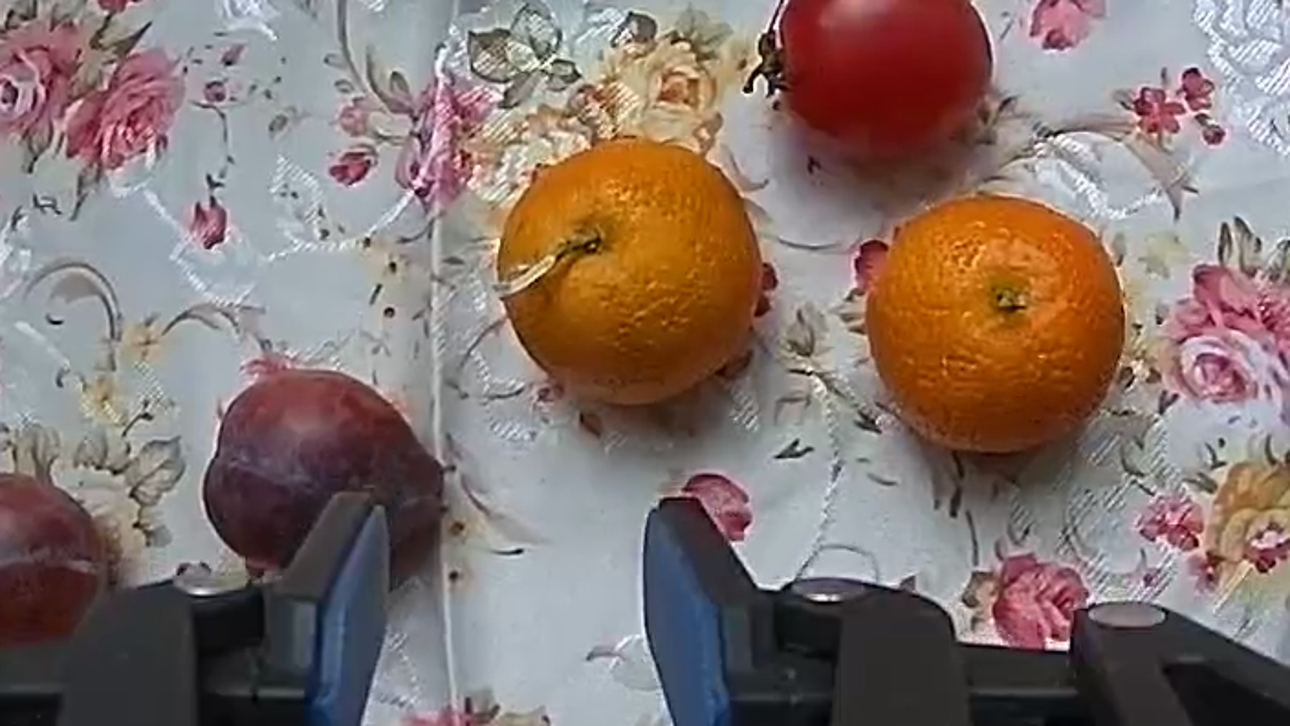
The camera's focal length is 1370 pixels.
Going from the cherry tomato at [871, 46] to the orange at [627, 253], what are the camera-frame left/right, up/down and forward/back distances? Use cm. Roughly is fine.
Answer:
4 to the left, then 3 down, then 1 back
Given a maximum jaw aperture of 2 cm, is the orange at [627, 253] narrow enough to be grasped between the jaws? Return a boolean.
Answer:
False
